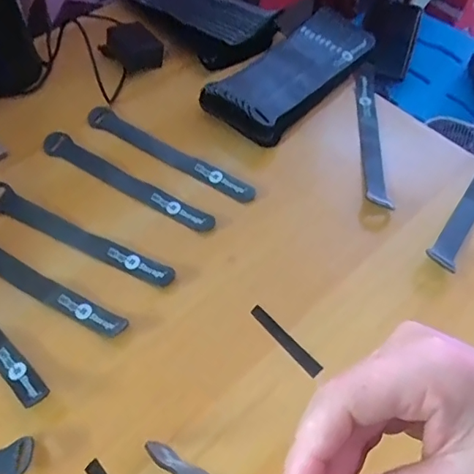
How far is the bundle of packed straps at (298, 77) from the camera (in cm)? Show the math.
Edges: (229, 125), (344, 17)
Physical size ~ 17.2 cm
Apparent size = sqrt((344 - 229)**2 + (125 - 17)**2) = 158 px
Focal length ~ 490 px
Distance from the camera = focal length * physical size / apparent size = 490 * 17.2 / 158 = 53.3 cm
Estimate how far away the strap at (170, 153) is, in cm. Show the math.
Edges: (89, 112), (254, 197)
Physical size ~ 18.7 cm
Apparent size = sqrt((254 - 89)**2 + (197 - 112)**2) = 186 px
Distance from the camera = focal length * physical size / apparent size = 490 * 18.7 / 186 = 49.3 cm
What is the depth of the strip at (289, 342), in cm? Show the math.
Edges: (253, 308), (318, 373)
Physical size ~ 7.1 cm
Apparent size = sqrt((318 - 253)**2 + (373 - 308)**2) = 92 px
Distance from the camera = focal length * physical size / apparent size = 490 * 7.1 / 92 = 37.8 cm
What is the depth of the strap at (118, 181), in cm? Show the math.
Edges: (44, 138), (214, 226)
Physical size ~ 18.4 cm
Apparent size = sqrt((214 - 44)**2 + (226 - 138)**2) = 191 px
Distance from the camera = focal length * physical size / apparent size = 490 * 18.4 / 191 = 47.2 cm
